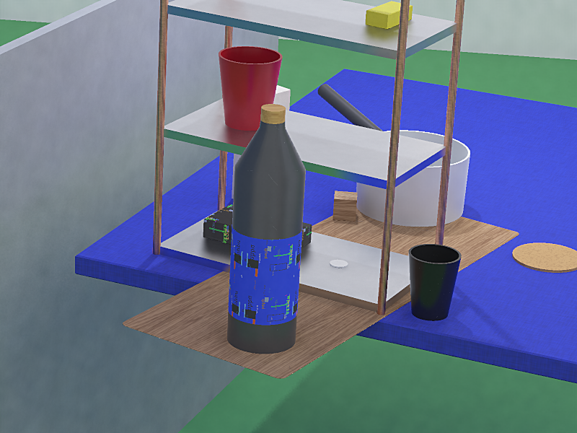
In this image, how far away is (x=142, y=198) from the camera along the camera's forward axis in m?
3.157

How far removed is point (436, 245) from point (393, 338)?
139mm

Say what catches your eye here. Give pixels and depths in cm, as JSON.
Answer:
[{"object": "bottle", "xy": [266, 239], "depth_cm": 231.4}, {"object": "cup", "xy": [432, 280], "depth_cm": 246.5}]

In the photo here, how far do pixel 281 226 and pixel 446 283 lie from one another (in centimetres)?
27.8

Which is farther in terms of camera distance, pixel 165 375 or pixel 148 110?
pixel 165 375

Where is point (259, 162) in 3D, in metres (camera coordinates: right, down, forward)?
(-0.036, -0.066, 2.291)

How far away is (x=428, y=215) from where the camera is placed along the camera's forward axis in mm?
2808

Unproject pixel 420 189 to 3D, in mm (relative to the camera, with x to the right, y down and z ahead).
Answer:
(196, -40, 2788)

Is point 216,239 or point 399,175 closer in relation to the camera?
point 399,175

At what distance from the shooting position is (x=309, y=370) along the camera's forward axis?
12.393 feet

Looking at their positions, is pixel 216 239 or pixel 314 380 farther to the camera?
pixel 314 380

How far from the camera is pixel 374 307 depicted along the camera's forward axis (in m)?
2.509

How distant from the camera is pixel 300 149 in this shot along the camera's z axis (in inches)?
100.02

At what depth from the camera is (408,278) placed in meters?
2.593

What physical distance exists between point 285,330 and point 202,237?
0.360 metres

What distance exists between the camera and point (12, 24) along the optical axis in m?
6.032

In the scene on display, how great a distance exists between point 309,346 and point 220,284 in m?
0.219

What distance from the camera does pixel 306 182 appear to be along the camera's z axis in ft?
9.727
